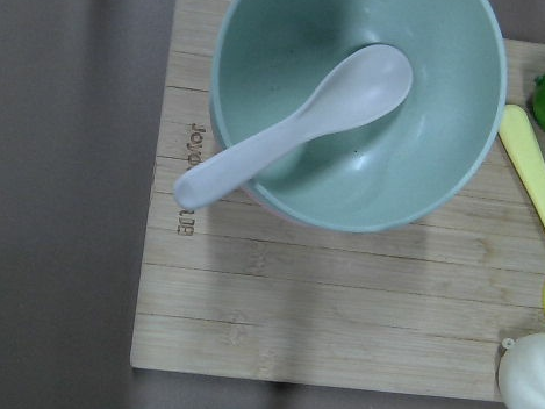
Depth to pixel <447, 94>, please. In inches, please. Around 11.0 in.
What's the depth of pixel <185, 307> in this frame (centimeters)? Roughly 33.3 cm.
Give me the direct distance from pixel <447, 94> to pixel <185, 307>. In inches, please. It's about 7.7 in.
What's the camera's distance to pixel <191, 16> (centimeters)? Looks like 34.4 cm.
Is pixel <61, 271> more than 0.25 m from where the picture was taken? yes
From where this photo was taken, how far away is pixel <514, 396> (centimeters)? It's 32.9 cm away.
